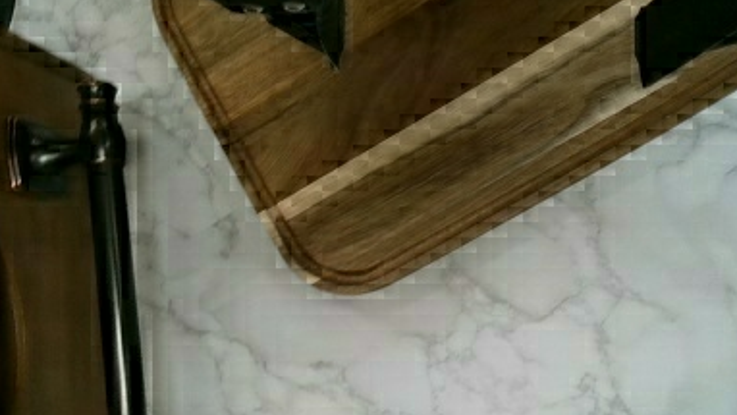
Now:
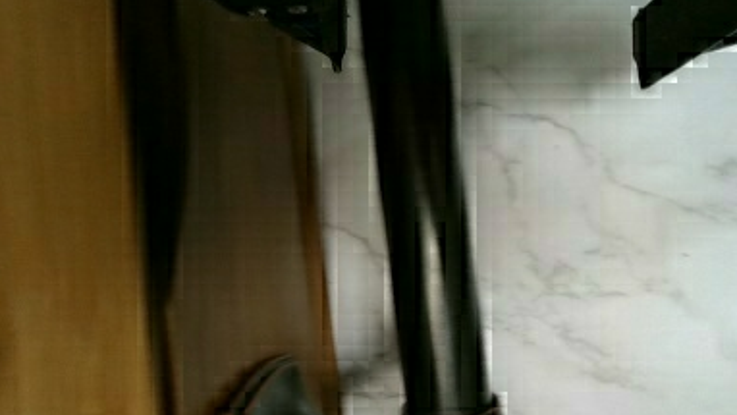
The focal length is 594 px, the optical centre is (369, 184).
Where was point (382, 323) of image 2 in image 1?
out of view
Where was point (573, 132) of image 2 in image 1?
[248, 348]
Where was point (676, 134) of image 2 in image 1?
[294, 349]
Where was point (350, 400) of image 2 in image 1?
out of view
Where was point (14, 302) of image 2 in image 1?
out of view
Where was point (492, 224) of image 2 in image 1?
[210, 397]
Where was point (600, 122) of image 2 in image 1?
[260, 343]
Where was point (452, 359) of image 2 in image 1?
out of view
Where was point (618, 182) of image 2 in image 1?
[268, 374]
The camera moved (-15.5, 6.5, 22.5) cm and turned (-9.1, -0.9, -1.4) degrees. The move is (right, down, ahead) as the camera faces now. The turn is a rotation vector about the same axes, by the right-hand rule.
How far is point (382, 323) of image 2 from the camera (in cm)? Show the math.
In image 1: out of view, so can't triangulate
Depth: about 22.6 cm
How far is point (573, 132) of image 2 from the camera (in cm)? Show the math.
In image 1: (248, 348)
Lens distortion: small
With the camera's turn undone = (248, 348) rotated by (9.1, 0.9, 1.4) degrees = (258, 247)
Disparity in x = 258 - 573 = -315 px
Pixels from centre = 258 - 369 = -111 px
Depth = (focal length * move right - pixels from centre * move ahead) / disparity = (594 * (-15.5) - (-111) * 22.5) / (-315) = (-9207 - (-2497.5)) / (-315) = -6709.5 / (-315) = 21.3 cm
